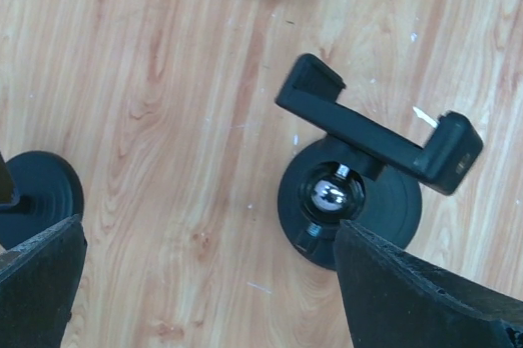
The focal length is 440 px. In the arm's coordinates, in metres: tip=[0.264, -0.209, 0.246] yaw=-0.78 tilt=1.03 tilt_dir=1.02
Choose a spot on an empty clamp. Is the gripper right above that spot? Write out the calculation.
Empty clamp: at (378, 138)
Where the gripper would land: (306, 222)
Error right in the picture: about 0.055 m
Error up in the picture: about 0.032 m
Picture right, in the arm's axes = (cos(yaw), sin(yaw)) = (cos(-0.78), sin(-0.78)) = (0.711, -0.703)
Picture up, in the arm's axes = (-sin(yaw), cos(yaw)) = (0.703, 0.711)
Move = error right * picture right + error up * picture up = 0.055 * (0.711, -0.703) + 0.032 * (0.703, 0.711) = (0.062, -0.016) m
New position = tip + move = (0.264, -0.209) + (0.062, -0.016) = (0.326, -0.225) m
Length of the move = sqrt(0.062^2 + (-0.016)^2) = 0.064 m
Lined up (within 0.02 m)? 0.064 >= 0.02, so no
